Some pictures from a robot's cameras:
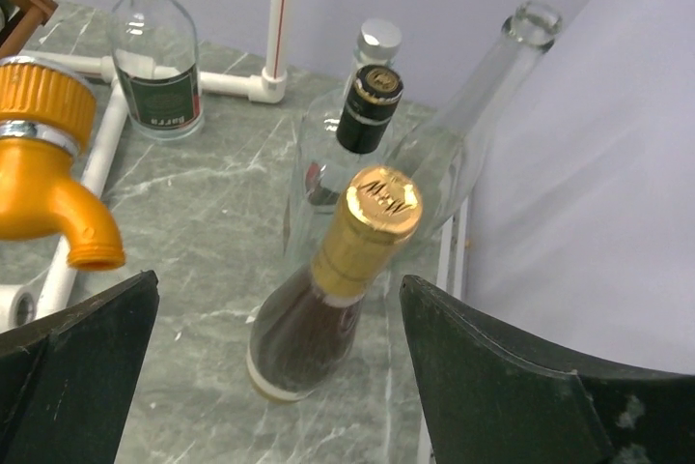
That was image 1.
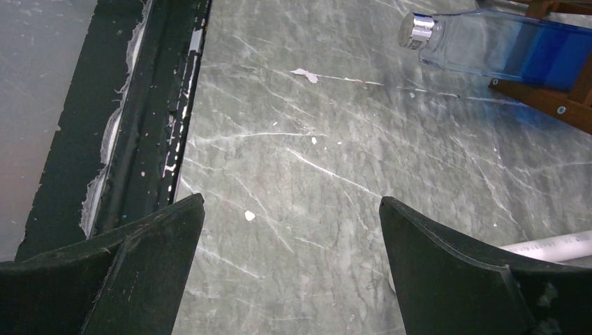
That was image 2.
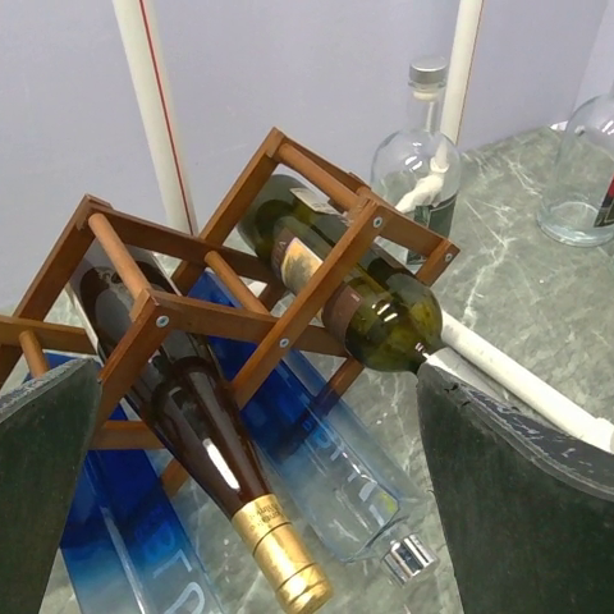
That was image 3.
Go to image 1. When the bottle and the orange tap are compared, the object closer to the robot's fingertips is the orange tap.
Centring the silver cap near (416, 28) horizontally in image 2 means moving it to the left.
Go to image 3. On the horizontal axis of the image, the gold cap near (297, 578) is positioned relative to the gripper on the right.
